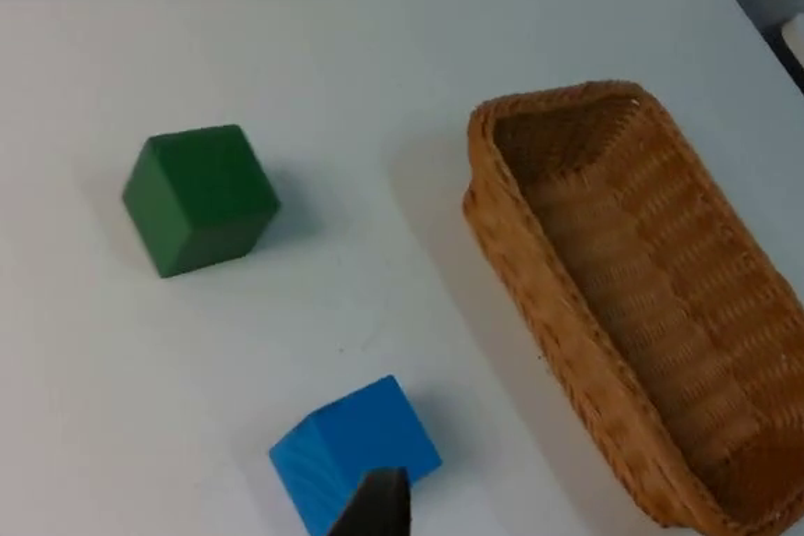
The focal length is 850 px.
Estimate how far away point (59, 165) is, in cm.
42.5
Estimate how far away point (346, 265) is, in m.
0.485
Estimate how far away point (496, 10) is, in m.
0.695
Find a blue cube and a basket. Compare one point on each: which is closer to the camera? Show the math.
Blue cube: pixel (353, 454), depth ≈ 37.0 cm
Basket: pixel (656, 307), depth ≈ 60.3 cm
Comparison: 37.0 < 60.3
Closer: blue cube
